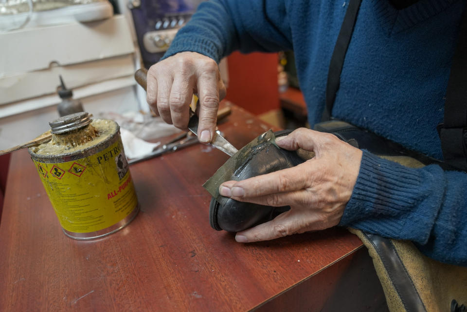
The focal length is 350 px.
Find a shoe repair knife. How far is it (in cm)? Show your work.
Position in the image: (193, 120)
Endpoints: (135, 72), (233, 154)
Apparent size = sqrt((233 - 135)^2 + (154 - 72)^2) = 128 px
Physical size: about 15.8 cm
Depth = focal length * physical size / apparent size = 350 * 15.8 / 128 = 43.2 cm
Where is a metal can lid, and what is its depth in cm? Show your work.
Position in the image: (70, 123)
Endpoints: (50, 128), (90, 118)
Apparent size = sqrt((90 - 50)^2 + (128 - 118)^2) = 41 px
Physical size: about 4.1 cm
Depth = focal length * physical size / apparent size = 350 * 4.1 / 41 = 35.0 cm
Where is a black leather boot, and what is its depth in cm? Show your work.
Position in the image: (243, 170)
Endpoints: (218, 229), (285, 130)
Apparent size = sqrt((285 - 218)^2 + (229 - 130)^2) = 120 px
Physical size: about 12.4 cm
Depth = focal length * physical size / apparent size = 350 * 12.4 / 120 = 36.2 cm
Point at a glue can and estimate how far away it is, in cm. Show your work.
Position in the image: (87, 176)
Endpoints: (67, 115), (105, 235)
Apparent size = sqrt((105 - 67)^2 + (235 - 115)^2) = 126 px
Physical size: about 13.4 cm
Depth = focal length * physical size / apparent size = 350 * 13.4 / 126 = 37.2 cm
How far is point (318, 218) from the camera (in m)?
0.352
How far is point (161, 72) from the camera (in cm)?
44.5
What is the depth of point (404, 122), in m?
0.436
